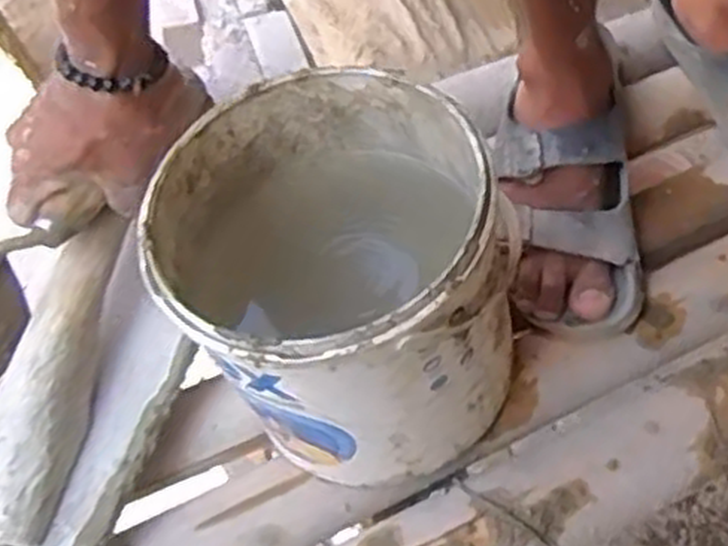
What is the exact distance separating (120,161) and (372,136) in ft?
0.479

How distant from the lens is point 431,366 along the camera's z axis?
480 mm

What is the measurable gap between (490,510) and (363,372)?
6.75 inches

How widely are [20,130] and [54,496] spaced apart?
0.713 ft

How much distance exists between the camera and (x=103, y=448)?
609 millimetres

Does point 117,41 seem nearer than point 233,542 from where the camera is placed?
Yes

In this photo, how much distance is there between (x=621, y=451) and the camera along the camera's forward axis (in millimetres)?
565

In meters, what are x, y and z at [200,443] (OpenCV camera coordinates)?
(-0.103, 0.113, 0.642)

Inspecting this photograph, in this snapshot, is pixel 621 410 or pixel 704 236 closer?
pixel 621 410

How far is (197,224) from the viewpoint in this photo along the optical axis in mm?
547

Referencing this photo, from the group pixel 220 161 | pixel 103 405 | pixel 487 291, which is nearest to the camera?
pixel 487 291

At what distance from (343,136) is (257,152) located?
0.053 metres

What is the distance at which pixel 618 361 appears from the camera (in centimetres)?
60.5

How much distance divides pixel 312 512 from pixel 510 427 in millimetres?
138

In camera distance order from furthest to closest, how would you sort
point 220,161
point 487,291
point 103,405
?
point 103,405, point 220,161, point 487,291

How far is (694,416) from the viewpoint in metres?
0.563

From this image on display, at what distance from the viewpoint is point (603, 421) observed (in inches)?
23.08

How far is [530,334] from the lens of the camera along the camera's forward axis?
0.615 m

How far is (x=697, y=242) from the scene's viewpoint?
0.659 meters

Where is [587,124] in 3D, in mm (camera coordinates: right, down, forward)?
(156, -104, 607)

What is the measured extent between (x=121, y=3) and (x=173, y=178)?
93 mm

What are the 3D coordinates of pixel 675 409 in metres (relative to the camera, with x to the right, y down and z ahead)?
(0.205, 0.091, 0.570)

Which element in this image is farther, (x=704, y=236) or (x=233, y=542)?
(x=704, y=236)
